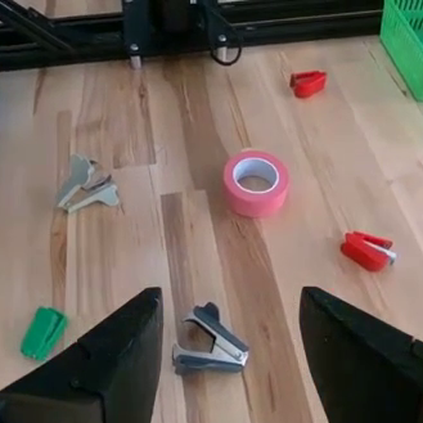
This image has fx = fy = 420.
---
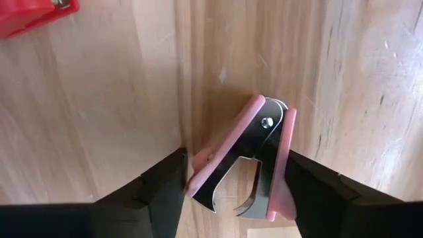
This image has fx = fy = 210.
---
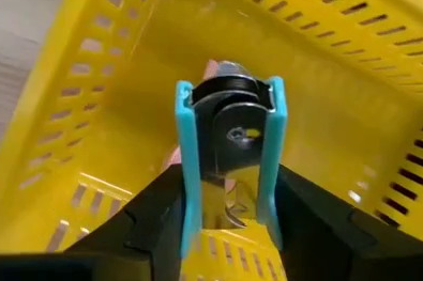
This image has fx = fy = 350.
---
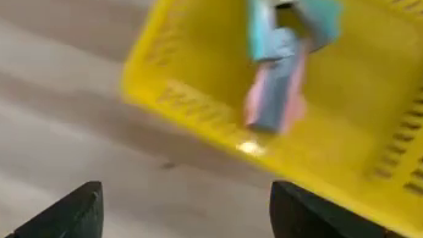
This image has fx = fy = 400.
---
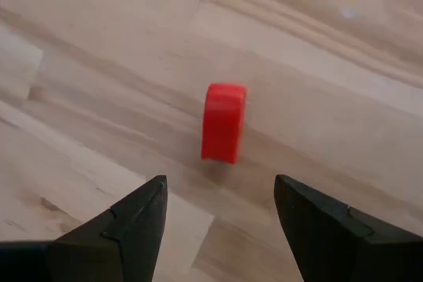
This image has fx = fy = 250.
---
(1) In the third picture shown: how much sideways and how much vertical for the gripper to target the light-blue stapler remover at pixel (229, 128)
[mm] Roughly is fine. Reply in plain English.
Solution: Correction is 3 millimetres to the left and 24 millimetres up.
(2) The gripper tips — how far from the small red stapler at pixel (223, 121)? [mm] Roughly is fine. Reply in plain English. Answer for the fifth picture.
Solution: 30 millimetres from the fingertips.
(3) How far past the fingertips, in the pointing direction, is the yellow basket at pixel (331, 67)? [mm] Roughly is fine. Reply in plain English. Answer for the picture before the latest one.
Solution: Approximately 120 millimetres.
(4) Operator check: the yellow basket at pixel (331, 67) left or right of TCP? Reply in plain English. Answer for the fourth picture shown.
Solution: Hmm, right.
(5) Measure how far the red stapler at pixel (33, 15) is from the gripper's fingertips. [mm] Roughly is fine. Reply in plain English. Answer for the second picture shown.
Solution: I'd put it at 100 millimetres.
